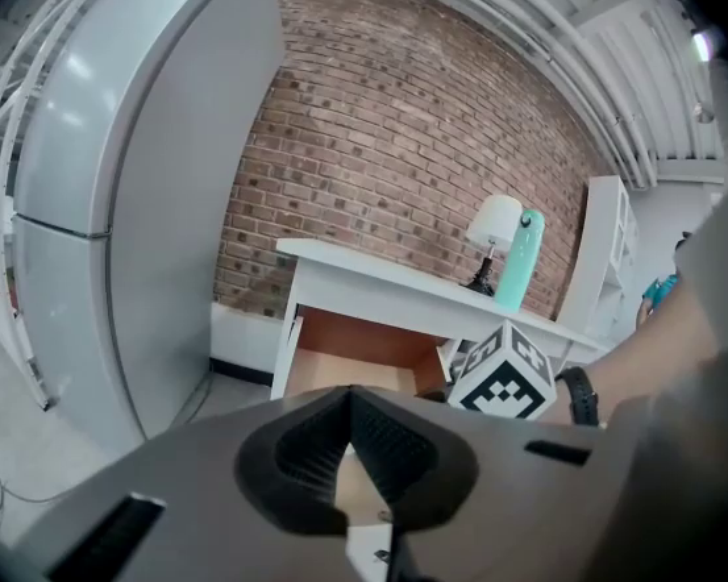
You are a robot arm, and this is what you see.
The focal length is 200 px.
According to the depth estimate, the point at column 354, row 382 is 37 cm from the camera.
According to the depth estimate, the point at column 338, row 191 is 74 cm from the camera.
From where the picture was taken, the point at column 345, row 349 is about 39 cm away.
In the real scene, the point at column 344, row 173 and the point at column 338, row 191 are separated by 8 cm, point to point.
